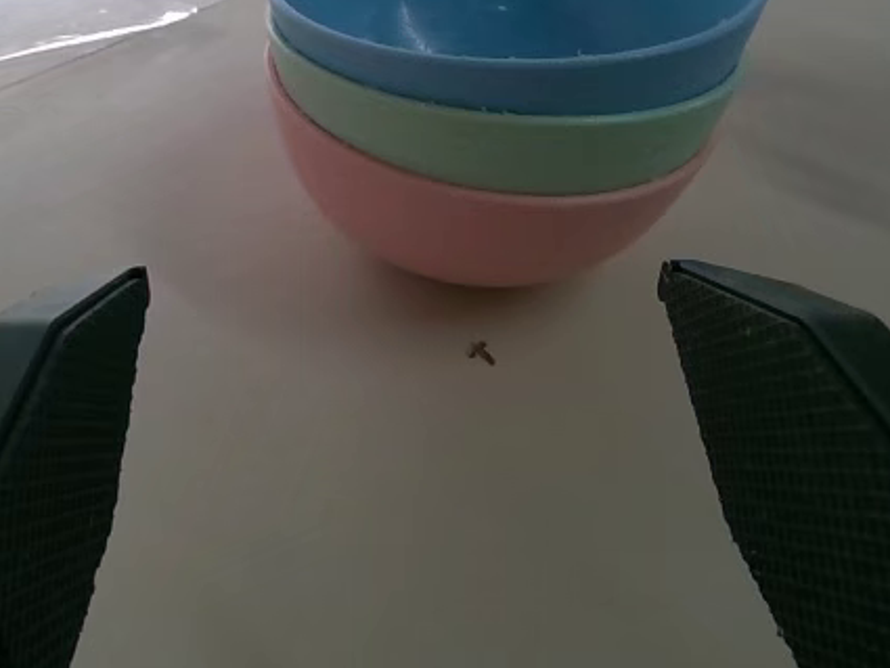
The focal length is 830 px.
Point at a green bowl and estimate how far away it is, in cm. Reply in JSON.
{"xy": [528, 153], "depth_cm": 18.4}
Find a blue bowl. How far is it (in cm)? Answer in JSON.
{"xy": [491, 5], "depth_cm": 28.6}
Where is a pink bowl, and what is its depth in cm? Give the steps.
Location: (440, 231)
Endpoints: (293, 158), (651, 226)
Size in the image = sqrt((651 - 293)**2 + (226 - 158)**2) = 364 px
True size ~ 9.6 cm
Distance from the camera = focal length * true size / size in the image = 830 * 9.6 / 364 = 21.9 cm
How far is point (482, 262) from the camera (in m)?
0.210
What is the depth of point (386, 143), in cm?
19.6
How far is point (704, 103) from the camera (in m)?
0.189
